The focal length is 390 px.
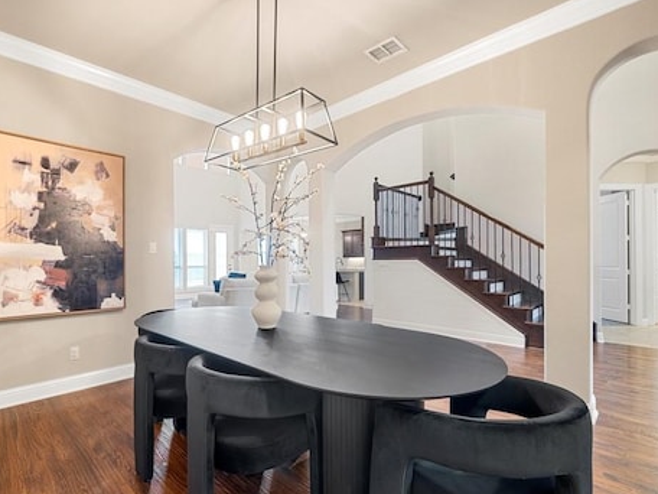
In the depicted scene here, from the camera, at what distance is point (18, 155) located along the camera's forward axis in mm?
2865

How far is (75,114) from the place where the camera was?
327 cm

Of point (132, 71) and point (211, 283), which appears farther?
point (211, 283)

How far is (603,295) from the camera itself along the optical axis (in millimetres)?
7235

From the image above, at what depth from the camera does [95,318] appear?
336 cm

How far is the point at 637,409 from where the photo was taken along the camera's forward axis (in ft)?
10.4

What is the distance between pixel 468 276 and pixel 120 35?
206 inches

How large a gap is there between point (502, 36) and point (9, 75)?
388 centimetres

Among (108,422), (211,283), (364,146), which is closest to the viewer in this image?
(108,422)

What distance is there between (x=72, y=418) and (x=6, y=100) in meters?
2.51

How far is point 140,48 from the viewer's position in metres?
3.10

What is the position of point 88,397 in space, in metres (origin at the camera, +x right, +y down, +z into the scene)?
(-2.03, 1.27, 3.02)

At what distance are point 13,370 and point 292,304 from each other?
4119 mm

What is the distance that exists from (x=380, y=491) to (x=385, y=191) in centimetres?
667

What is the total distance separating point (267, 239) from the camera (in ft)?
7.88

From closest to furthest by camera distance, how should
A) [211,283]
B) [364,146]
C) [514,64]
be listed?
1. [514,64]
2. [364,146]
3. [211,283]

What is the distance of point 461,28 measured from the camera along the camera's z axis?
306cm

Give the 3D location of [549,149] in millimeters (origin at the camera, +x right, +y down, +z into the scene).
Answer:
(1598, -709, 3024)

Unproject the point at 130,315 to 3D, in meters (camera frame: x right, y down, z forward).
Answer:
(-1.97, 0.68, 3.62)

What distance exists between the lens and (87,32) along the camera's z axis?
284cm

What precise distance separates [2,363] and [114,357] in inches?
34.7

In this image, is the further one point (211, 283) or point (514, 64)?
point (211, 283)

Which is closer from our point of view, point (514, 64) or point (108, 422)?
point (108, 422)
